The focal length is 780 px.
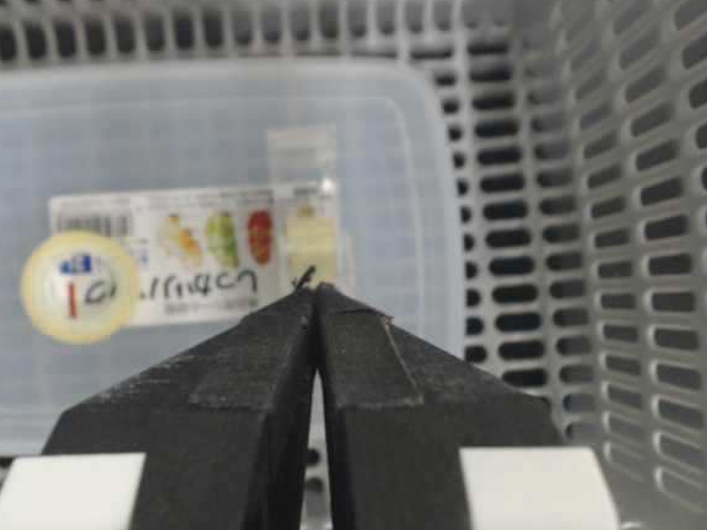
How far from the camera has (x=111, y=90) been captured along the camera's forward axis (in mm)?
309

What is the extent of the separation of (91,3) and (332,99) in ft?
0.461

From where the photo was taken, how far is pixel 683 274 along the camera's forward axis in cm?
31.9

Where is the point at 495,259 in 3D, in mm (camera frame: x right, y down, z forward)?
(75, -3, 413)

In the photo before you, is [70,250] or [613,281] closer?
[70,250]

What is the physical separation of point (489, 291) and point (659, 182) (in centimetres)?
10.3

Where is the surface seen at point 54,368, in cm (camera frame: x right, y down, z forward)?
(-11.6, 4.0, 29.9)

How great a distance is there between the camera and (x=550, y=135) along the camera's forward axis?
40.5cm

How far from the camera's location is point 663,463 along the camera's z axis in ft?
1.101

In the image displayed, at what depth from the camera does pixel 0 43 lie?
0.388m

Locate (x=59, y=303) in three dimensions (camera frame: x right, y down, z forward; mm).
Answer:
(-112, 15, 295)

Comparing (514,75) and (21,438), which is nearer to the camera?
(21,438)

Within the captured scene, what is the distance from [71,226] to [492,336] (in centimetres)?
21.0

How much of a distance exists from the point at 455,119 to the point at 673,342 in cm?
15.2

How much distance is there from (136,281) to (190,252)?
2.4 cm

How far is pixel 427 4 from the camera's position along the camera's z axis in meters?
0.402

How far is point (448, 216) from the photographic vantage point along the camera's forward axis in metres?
0.320

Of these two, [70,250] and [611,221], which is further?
[611,221]

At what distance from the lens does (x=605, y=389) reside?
381 mm

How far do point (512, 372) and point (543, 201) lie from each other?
0.298 feet

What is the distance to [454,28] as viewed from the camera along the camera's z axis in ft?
1.349
